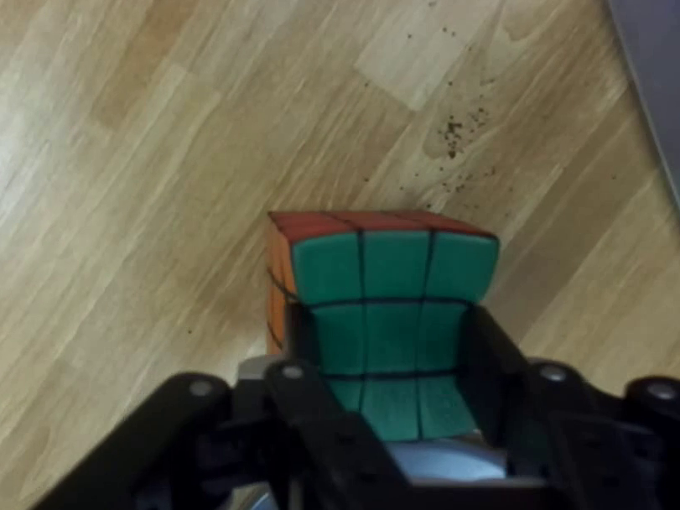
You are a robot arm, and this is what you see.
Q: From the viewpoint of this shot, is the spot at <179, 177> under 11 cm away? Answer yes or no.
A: No
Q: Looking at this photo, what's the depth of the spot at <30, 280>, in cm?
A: 18.9 cm
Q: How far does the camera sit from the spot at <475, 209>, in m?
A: 0.213 m
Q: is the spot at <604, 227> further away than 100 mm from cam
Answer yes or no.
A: Yes
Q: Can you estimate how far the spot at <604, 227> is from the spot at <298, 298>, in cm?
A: 12.2 cm
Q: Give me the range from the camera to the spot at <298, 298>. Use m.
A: 0.158 m
